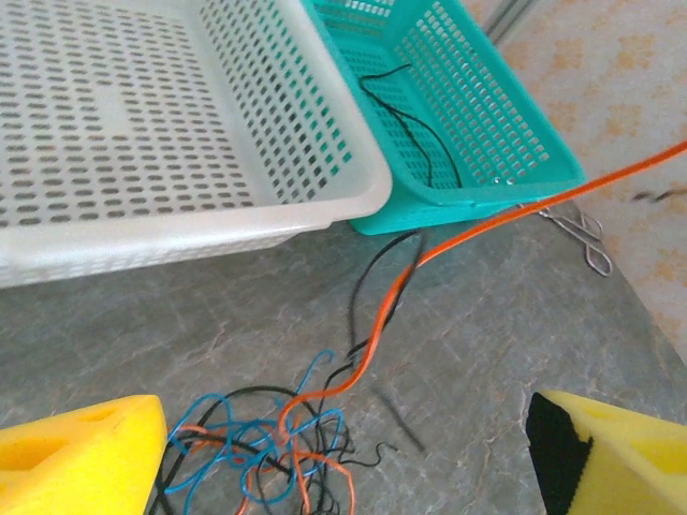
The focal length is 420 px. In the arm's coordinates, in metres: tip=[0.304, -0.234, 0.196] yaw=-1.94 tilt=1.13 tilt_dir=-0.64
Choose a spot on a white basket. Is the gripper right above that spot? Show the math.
White basket: pixel (175, 129)
Going straight down, the gripper lands at: (183, 494)
Offset right in the image ≈ -0.061 m
Offset up in the image ≈ 0.255 m
Image right, in the arm's axes = (cos(yaw), sin(yaw)) = (cos(-1.94), sin(-1.94)) = (-0.361, -0.933)
Image up, in the arm's axes = (-sin(yaw), cos(yaw)) = (0.933, -0.361)
Move = offset right × image right + offset up × image up = -0.061 × (-0.361, -0.933) + 0.255 × (0.933, -0.361) = (0.260, -0.035) m
Goal = tip + move = (0.304, -0.234) + (0.260, -0.035) = (0.564, -0.269) m
Distance to move = √(0.260² + (-0.035)²) = 0.262 m
Lined up (within 0.02 m)? 0.262 ≥ 0.02, so no
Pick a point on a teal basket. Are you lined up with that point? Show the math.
Teal basket: pixel (511, 158)
Going straight down, the gripper lands at: (183, 494)
Offset right in the image ≈ 0.271 m
Offset up in the image ≈ 0.333 m
Image right, in the arm's axes = (cos(yaw), sin(yaw)) = (cos(-1.94), sin(-1.94)) = (-0.361, -0.933)
Image up, in the arm's axes = (-sin(yaw), cos(yaw)) = (0.933, -0.361)
Move = offset right × image right + offset up × image up = 0.271 × (-0.361, -0.933) + 0.333 × (0.933, -0.361) = (0.213, -0.373) m
Goal = tip + move = (0.304, -0.234) + (0.213, -0.373) = (0.517, -0.607) m
Distance to move = √(0.213² + (-0.373)²) = 0.430 m
Lined up (within 0.02 m)? 0.430 ≥ 0.02, so no
